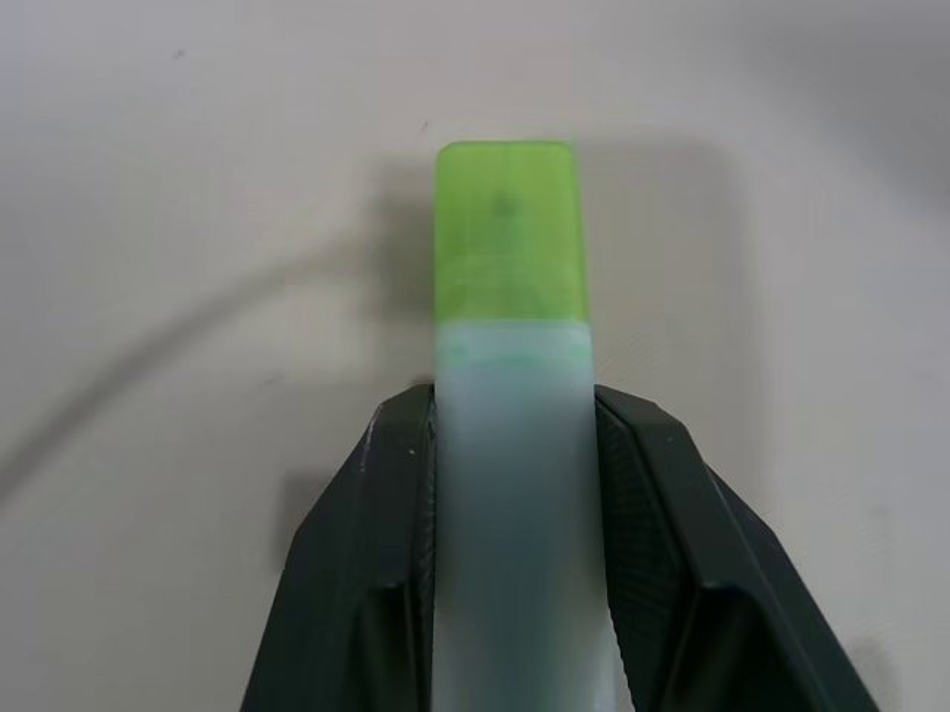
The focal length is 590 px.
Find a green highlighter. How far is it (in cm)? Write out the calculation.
Position in the image: (508, 297)
Edges: (440, 426), (594, 426)
Size in the image = 594 - 440 = 154 px
Real size ~ 2.3 cm
Depth = focal length * real size / size in the image = 590 * 2.3 / 154 = 8.8 cm
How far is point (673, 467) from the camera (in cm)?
7.0
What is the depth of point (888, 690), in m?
0.097
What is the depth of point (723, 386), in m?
0.108
